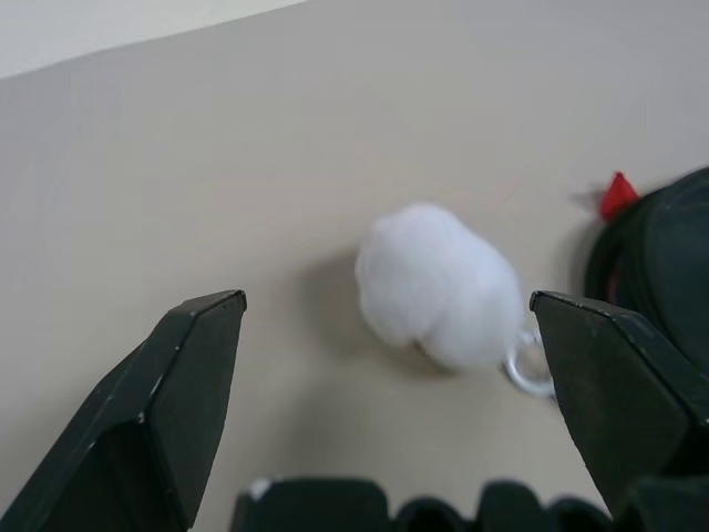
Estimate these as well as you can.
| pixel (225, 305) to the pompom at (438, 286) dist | 0.07 meters |
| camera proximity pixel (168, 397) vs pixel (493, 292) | pixel (168, 397) |
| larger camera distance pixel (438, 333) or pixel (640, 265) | pixel (640, 265) |
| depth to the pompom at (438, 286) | 0.13 meters |
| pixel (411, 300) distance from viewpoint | 0.14 meters |
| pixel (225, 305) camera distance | 0.09 meters |
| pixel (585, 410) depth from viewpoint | 0.08 meters |
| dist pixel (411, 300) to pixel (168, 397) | 0.09 meters |
